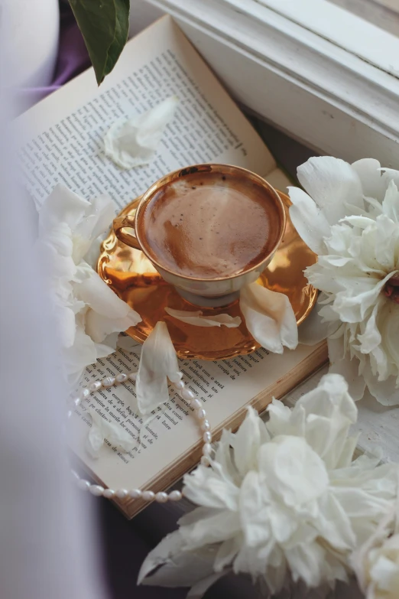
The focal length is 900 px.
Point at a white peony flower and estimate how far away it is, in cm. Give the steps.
Pixel: (79, 278)
Edge pixels: (63, 185), (92, 362)
Span in the image = √((92 − 63)² + (362 − 185)²) = 179 px
Physical span ≈ 10.5 cm
Depth = focal length × physical span / span in the image = 900 × 10.5 / 179 = 52.8 cm
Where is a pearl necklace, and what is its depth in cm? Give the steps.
Pixel: (139, 492)
Edge pixels: (110, 498), (180, 380)
Span in the image = √((180 − 110)² + (498 − 380)²) = 137 px
Physical span ≈ 7.8 cm
Depth = focal length × physical span / span in the image = 900 × 7.8 / 137 = 51.2 cm
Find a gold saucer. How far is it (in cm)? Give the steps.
Pixel: (163, 294)
Edge pixels: (118, 295), (316, 292)
Span in the image = √((316 − 118)² + (295 − 292)²) = 198 px
Physical span ≈ 12.4 cm
Depth = focal length × physical span / span in the image = 900 × 12.4 / 198 = 56.4 cm
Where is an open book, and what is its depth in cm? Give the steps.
Pixel: (93, 174)
Edge pixels: (131, 40), (181, 472)
Span in the image = √((181 − 131)² + (472 − 40)²) = 435 px
Physical span ≈ 28.8 cm
Depth = focal length × physical span / span in the image = 900 × 28.8 / 435 = 59.6 cm
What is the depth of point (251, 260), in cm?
53.0
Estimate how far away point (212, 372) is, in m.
0.538
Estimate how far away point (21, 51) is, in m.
0.580
